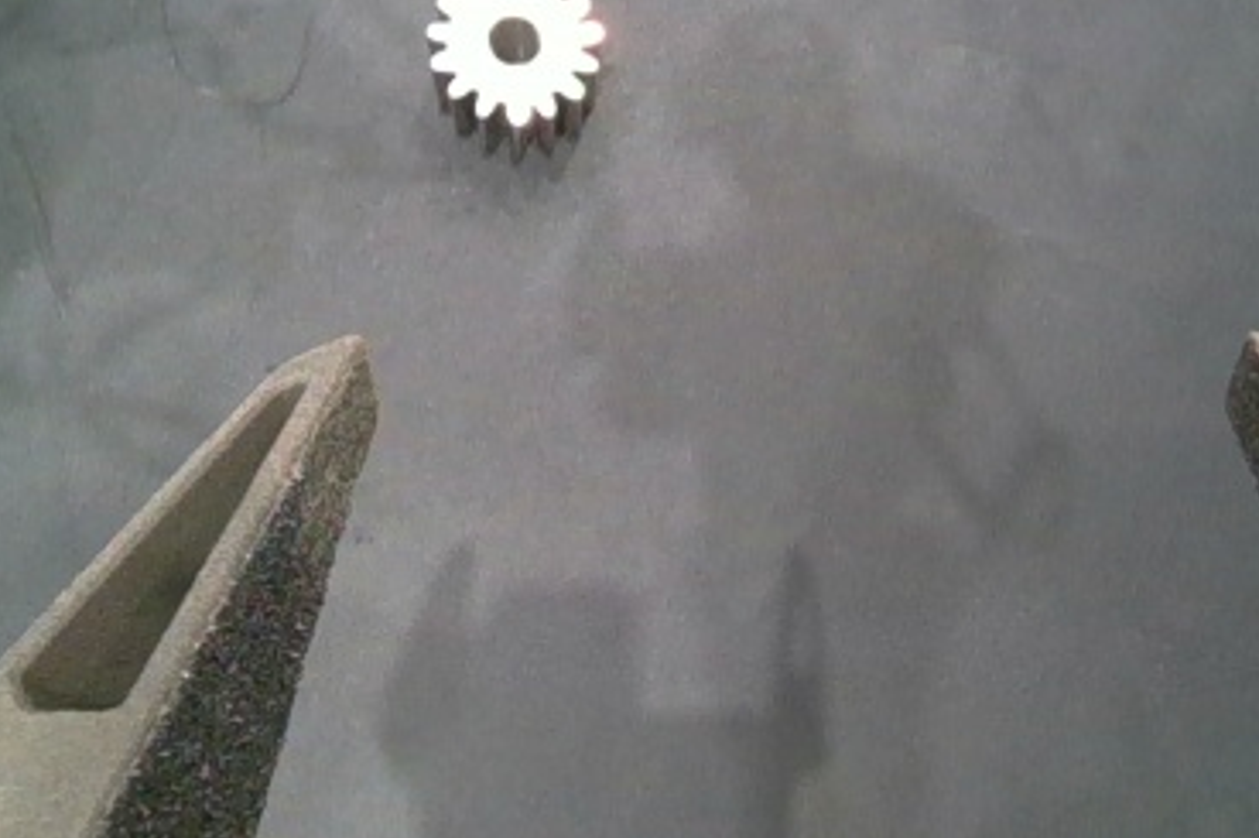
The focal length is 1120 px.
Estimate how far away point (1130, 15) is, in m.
0.38
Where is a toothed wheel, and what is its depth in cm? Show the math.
Location: (514, 39)
Endpoints: (433, 42), (598, 73)
Apparent size = √((598 - 433)² + (73 - 42)²) = 168 px
Physical size ≈ 4.8 cm
Distance from the camera = focal length × physical size / apparent size = 1120 × 4.8 / 168 = 32.0 cm
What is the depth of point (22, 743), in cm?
7.4
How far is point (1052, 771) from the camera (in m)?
0.35
